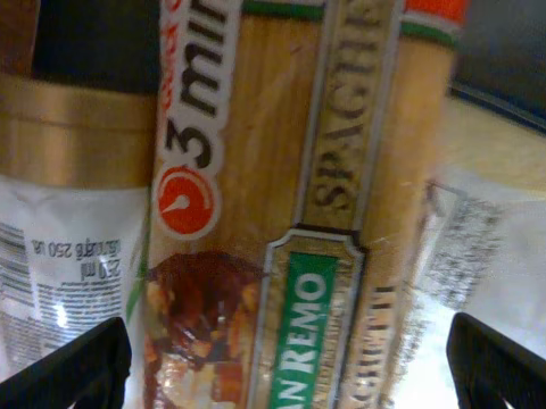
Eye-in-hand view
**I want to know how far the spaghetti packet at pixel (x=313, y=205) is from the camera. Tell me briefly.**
The spaghetti packet at pixel (x=313, y=205) sits about 8.9cm away.

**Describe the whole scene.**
A packet of San Remo spaghetti stands upright in the middle, with a picture of food on its front and a red timer symbol beside its cooking time. To its left is a container with a gold-brown lid and a white printed label, and to its right is a pale, blurry item with small print. Two dark gripper tips show at the bottom left and bottom right corners.

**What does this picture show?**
It shows a close-up view of a San Remo spaghetti packet between other packaged items, with dark gripper tips at the lower edges.

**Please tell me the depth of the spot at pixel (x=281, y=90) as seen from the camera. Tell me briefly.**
I'd estimate 8.4cm.

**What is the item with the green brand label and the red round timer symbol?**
A packet of spaghetti

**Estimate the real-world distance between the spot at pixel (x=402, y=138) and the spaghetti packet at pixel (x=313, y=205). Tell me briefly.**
Around 2.6cm.

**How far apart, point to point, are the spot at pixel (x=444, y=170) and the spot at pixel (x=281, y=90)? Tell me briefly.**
About 5.0cm apart.

